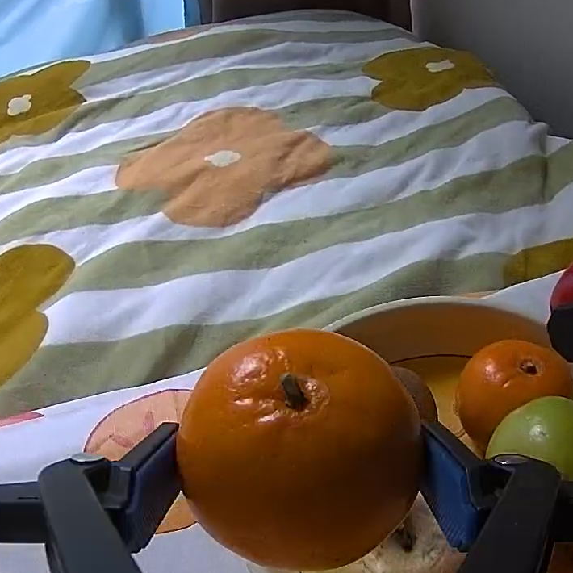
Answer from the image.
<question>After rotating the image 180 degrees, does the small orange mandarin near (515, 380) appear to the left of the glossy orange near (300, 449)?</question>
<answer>yes</answer>
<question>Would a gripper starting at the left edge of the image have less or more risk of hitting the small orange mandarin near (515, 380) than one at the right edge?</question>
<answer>less</answer>
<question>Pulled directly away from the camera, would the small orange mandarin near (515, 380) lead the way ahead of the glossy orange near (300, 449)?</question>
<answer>yes</answer>
